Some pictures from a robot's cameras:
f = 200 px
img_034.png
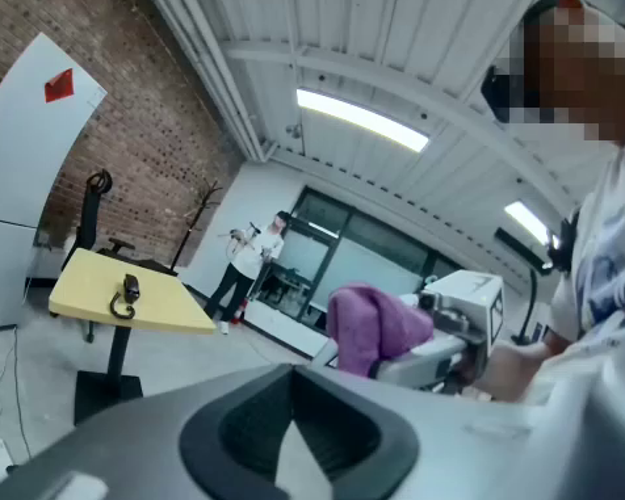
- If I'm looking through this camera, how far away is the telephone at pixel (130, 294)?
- 50 centimetres
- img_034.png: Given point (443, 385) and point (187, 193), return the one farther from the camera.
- point (187, 193)
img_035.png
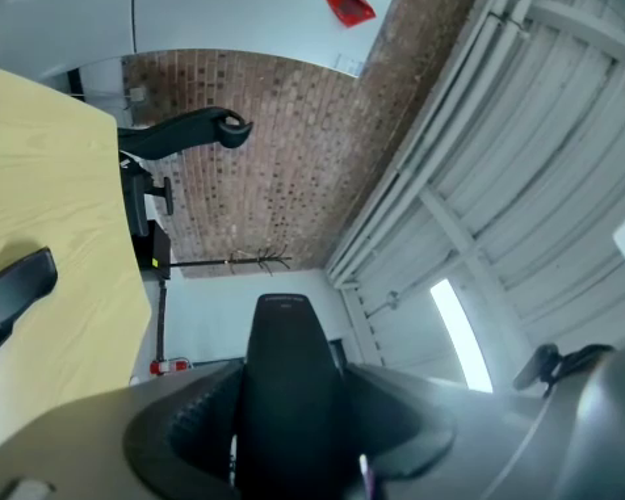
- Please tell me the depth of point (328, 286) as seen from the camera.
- 313 centimetres
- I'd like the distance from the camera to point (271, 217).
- 204 centimetres
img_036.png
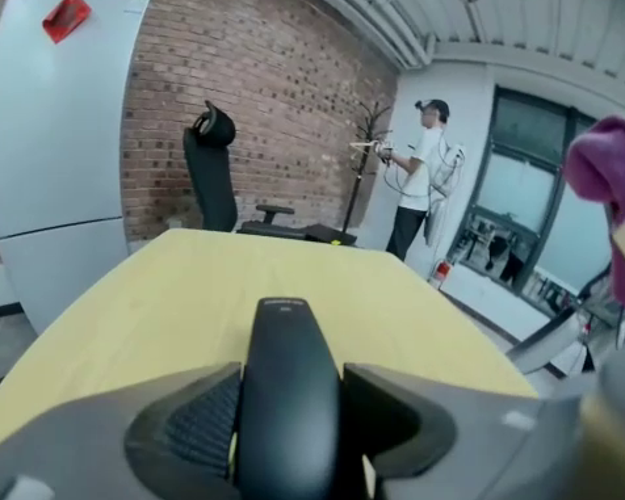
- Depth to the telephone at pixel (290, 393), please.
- 8 centimetres
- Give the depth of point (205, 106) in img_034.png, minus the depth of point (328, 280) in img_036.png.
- 157 centimetres
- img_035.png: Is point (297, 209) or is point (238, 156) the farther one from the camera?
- point (297, 209)
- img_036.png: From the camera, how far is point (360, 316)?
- 26 centimetres
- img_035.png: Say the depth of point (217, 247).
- 218 centimetres
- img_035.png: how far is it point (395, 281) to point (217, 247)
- 216 centimetres
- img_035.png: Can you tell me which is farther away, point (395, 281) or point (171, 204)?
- point (395, 281)
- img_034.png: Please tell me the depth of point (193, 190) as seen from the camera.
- 244 centimetres
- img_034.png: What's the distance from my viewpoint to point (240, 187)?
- 323 centimetres
